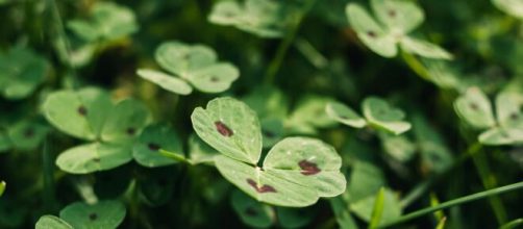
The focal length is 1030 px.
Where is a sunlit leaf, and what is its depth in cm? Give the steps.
Location: (155, 145)
Opposite edges: (134, 157), (177, 135)
Apparent span = √((177 - 134)² + (157 - 135)²) = 48 px
Real span ≈ 1.2 cm
Distance from the camera = focal length · real span / apparent span = 1030 · 1.2 / 48 = 25.8 cm
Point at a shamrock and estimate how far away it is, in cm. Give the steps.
Location: (279, 166)
Opposite edges: (191, 116), (339, 194)
Apparent span = √((339 - 191)² + (194 - 116)²) = 167 px
Real span ≈ 3.9 cm
Distance from the camera = focal length · real span / apparent span = 1030 · 3.9 / 167 = 24.1 cm
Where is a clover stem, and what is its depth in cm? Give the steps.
Location: (489, 184)
Opposite edges: (477, 149), (503, 223)
Apparent span = √((503 - 477)² + (223 - 149)²) = 78 px
Real span ≈ 2.1 cm
Distance from the camera = focal length · real span / apparent span = 1030 · 2.1 / 78 = 27.7 cm
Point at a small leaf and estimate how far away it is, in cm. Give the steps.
Location: (94, 157)
Opposite edges: (56, 162), (130, 153)
Apparent span = √((130 - 56)² + (162 - 153)²) = 75 px
Real span ≈ 1.8 cm
Distance from the camera = focal length · real span / apparent span = 1030 · 1.8 / 75 = 24.7 cm
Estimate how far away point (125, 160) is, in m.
0.255
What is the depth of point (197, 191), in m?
0.280
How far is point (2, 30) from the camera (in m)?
0.330
